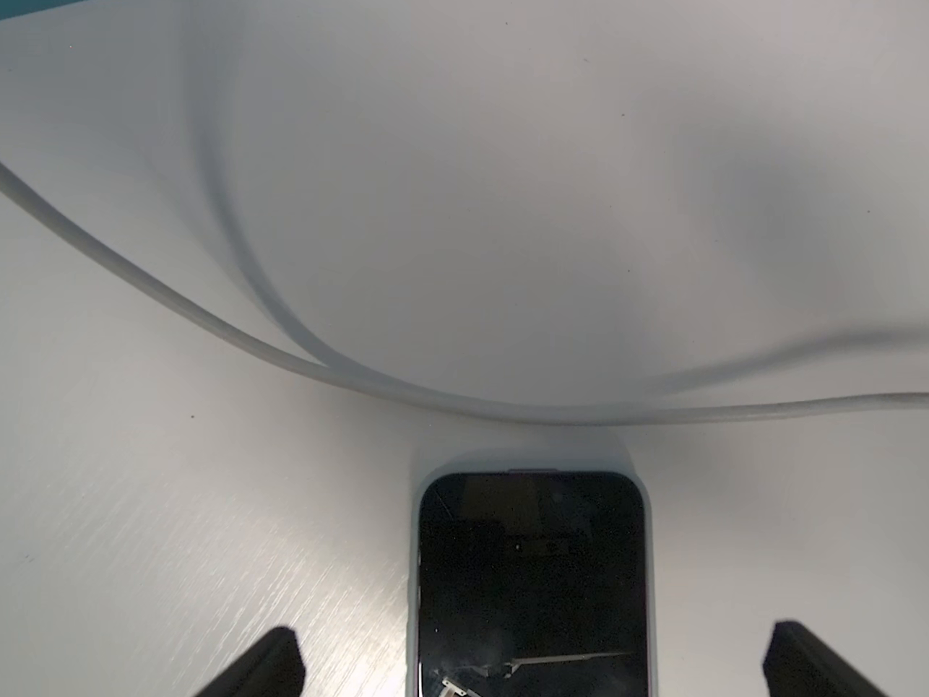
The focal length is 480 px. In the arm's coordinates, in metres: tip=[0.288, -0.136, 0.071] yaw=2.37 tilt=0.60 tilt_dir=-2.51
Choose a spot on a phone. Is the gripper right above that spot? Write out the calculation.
Phone: pixel (532, 594)
Going straight down, the gripper lands at: (515, 553)
Error right in the picture ≈ 0.006 m
Error up in the picture ≈ -0.011 m
Picture right, in the arm's axes = (cos(yaw), sin(yaw)) = (cos(2.37), sin(2.37)) = (-0.717, 0.697)
Picture up, in the arm's axes = (-sin(yaw), cos(yaw)) = (-0.697, -0.717)
Move = error right × picture right + error up × picture up = 0.006 × (-0.717, 0.697) + (-0.011) × (-0.697, -0.717) = (0.003, 0.012) m
Goal = tip + move = (0.288, -0.136) + (0.003, 0.012) = (0.291, -0.124) m
Distance to move = √(0.003² + 0.012²) = 0.012 m
Lined up (within 0.02 m)? 0.012 < 0.02, so yes
